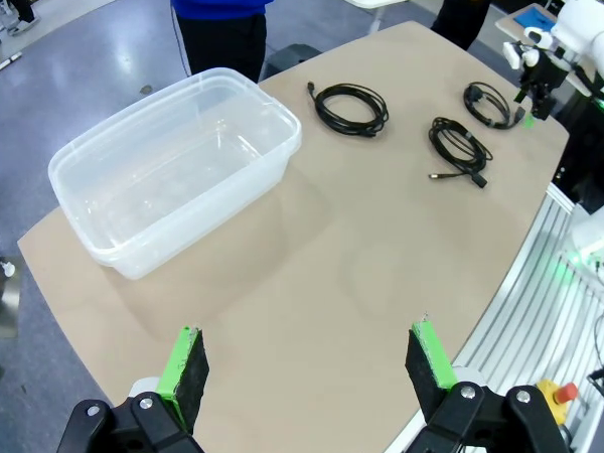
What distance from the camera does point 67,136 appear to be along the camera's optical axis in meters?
1.709

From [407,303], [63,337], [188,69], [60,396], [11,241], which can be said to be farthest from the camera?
[188,69]

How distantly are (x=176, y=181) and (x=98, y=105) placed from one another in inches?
70.27

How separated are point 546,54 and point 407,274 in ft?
1.765

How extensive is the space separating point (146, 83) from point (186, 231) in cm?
196.3

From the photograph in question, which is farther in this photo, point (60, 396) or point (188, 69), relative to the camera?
point (188, 69)

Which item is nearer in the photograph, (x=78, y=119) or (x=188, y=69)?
(x=78, y=119)

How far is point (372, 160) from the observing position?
0.639 m

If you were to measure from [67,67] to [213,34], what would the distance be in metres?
1.940

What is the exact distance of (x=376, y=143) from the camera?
66.4cm

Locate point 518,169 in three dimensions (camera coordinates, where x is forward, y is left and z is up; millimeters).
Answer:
(702, -479, 130)

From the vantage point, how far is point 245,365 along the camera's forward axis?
0.431 metres

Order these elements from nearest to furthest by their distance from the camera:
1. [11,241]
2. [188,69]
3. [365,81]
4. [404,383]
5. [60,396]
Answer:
[404,383], [365,81], [60,396], [11,241], [188,69]

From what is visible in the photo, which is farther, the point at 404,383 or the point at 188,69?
the point at 188,69

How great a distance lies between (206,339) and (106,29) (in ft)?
9.589

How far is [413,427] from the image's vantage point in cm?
54.1

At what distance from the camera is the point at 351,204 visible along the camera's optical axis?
0.582 meters

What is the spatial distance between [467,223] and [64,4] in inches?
150.52

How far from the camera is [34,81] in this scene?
1935 mm

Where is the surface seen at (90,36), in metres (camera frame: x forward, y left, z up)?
(2.252, 1.665, 1.506)

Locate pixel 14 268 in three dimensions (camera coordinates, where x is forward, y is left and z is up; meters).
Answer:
(1.282, 1.308, -0.176)

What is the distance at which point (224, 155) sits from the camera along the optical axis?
587mm

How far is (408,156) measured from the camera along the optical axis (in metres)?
0.659
